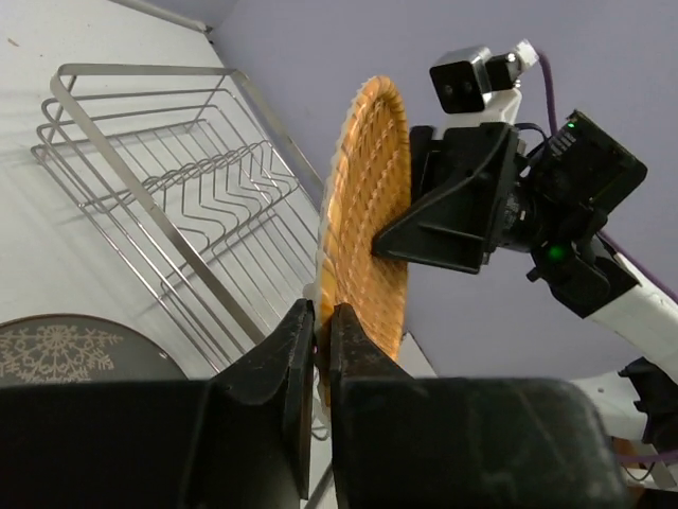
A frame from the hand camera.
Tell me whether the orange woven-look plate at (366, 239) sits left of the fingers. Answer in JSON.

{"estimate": false}

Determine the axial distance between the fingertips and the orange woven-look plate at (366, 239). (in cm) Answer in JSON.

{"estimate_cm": 7.6}

